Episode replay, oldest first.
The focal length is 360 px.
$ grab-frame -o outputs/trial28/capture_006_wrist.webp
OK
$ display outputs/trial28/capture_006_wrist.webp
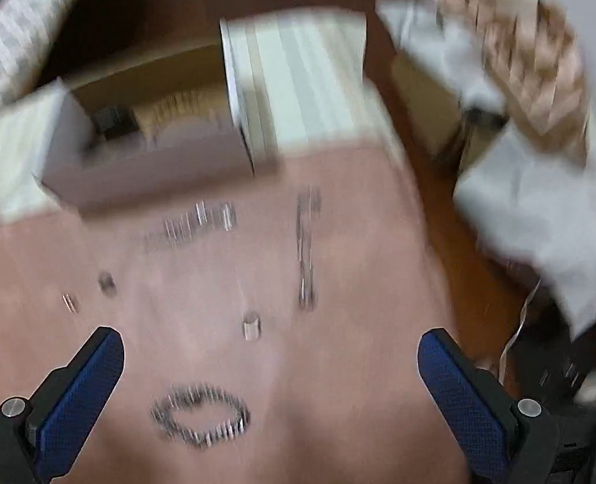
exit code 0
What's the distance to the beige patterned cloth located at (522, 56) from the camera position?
0.528 metres

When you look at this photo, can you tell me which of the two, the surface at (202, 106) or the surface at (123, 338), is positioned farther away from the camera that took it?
the surface at (202, 106)

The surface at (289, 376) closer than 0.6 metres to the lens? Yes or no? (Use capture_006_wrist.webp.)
yes

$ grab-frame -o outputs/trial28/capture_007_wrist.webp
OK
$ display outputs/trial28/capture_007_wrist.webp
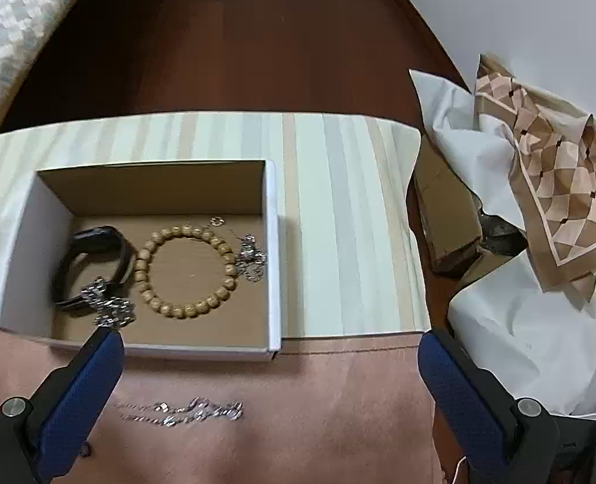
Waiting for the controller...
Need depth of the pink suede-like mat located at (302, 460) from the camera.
0.212 metres

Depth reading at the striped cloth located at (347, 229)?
0.287 metres

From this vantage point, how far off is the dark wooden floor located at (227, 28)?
1.063 metres

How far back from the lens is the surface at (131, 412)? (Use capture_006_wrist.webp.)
0.228 metres

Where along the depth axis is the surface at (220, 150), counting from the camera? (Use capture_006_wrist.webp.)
0.261 metres

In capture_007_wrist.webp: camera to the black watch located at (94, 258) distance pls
0.252 metres

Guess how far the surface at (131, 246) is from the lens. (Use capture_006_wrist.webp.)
0.281 metres

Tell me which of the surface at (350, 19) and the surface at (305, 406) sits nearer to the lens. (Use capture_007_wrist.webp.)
the surface at (305, 406)

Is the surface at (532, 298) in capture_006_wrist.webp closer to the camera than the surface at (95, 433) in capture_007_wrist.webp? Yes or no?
no

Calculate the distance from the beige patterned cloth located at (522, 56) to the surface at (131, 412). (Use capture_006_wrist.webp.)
0.811 metres

